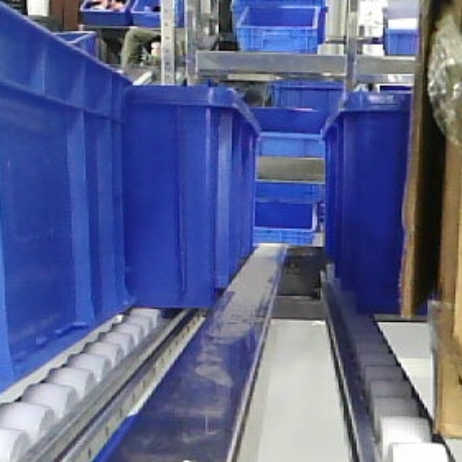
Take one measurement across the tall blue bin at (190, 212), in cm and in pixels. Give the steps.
True size ≈ 16.8 cm
Opposite edges: (190, 87), (190, 306)
Size in pixels = 306 − 87 = 219 px
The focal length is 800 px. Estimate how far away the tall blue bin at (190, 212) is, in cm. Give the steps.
Depth = focal length × true size ÷ size in pixels = 800 × 16.8 ÷ 219 = 61.4 cm
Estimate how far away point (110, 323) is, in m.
0.577
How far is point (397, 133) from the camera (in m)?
0.616
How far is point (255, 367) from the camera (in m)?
0.425
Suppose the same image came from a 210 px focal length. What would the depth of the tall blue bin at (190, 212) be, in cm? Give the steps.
Depth = focal length × true size ÷ size in pixels = 210 × 16.8 ÷ 219 = 16.1 cm
